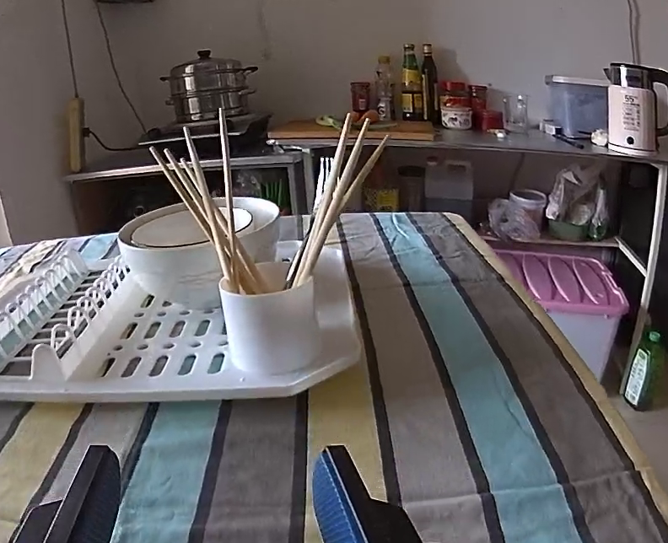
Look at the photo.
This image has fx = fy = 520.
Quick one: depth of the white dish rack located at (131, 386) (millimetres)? I'd say 339 millimetres.
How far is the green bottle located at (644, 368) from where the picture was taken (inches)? I'd say 51.8 inches.
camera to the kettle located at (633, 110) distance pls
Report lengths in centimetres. That's 114.7 centimetres.
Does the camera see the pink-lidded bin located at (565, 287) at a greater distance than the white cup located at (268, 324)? Yep
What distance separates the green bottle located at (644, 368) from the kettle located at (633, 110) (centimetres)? 70.4 centimetres
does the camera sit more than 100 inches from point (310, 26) Nope
